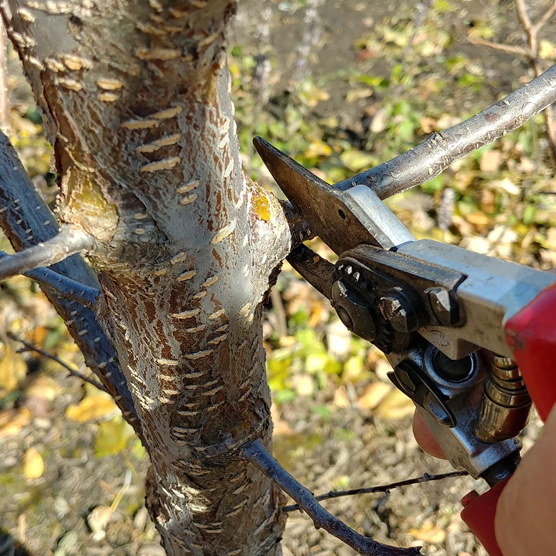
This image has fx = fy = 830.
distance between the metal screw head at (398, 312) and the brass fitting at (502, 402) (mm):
40
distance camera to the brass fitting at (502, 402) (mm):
238
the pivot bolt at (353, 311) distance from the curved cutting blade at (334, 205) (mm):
34
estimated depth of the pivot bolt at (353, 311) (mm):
249
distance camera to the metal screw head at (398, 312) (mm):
236
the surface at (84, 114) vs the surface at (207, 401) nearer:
surface at (84, 114)
